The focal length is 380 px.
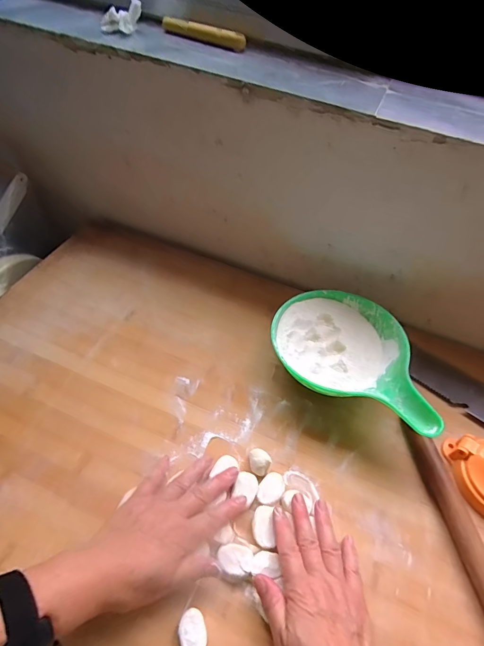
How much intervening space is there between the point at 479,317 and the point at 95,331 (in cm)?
55.9

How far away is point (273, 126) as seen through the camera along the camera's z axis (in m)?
0.47

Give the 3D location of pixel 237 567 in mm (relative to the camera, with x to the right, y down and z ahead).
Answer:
(-5, 237, 365)

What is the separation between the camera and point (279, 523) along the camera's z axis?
381 mm

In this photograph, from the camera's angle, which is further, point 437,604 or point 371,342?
point 371,342

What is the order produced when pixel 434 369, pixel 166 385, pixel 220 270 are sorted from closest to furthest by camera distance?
pixel 166 385 < pixel 434 369 < pixel 220 270

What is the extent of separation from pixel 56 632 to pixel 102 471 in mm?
163

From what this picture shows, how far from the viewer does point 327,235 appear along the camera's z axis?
21.69 inches

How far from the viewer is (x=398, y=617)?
363mm

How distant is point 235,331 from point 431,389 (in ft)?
0.94

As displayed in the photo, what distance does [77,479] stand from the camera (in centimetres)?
42.0

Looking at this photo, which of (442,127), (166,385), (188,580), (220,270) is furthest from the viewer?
(220,270)

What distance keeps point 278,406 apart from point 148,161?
1.444 ft

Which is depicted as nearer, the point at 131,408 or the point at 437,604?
the point at 437,604

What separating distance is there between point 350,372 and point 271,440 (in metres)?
0.13

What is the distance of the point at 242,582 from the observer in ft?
1.22

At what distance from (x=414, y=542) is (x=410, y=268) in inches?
13.32

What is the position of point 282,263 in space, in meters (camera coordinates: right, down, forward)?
(0.068, -0.098, 0.623)

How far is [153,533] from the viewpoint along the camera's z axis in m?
0.35

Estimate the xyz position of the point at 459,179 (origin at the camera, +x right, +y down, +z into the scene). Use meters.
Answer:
(0.244, -0.161, 0.424)

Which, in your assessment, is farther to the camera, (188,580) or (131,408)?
(131,408)

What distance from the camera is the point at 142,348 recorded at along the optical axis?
1.758 ft

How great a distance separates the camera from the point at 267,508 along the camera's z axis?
15.77 inches
